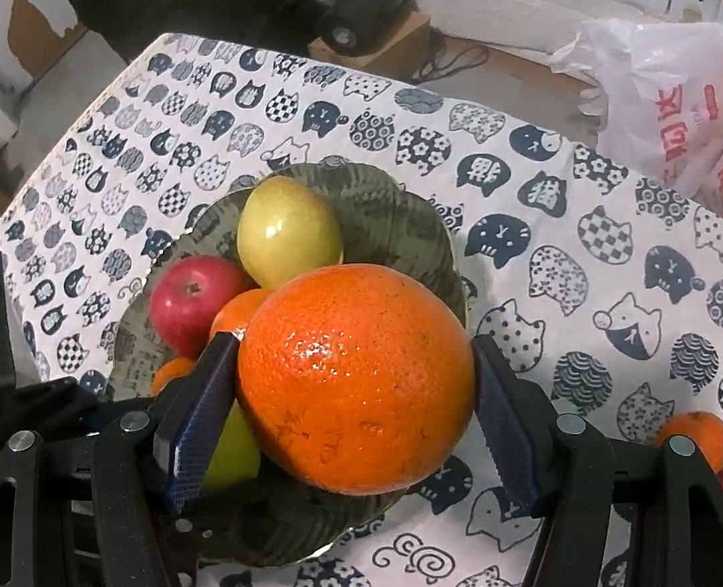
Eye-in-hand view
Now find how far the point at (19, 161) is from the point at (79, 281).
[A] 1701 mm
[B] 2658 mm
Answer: A
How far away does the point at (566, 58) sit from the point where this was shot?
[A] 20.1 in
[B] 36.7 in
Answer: A
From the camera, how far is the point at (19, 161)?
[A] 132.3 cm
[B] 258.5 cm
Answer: A
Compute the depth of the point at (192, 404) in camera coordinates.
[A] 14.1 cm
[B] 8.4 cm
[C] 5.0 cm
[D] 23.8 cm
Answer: B
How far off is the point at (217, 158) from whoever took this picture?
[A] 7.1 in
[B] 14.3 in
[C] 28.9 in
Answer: B
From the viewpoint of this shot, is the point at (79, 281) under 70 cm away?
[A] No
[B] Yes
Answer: B
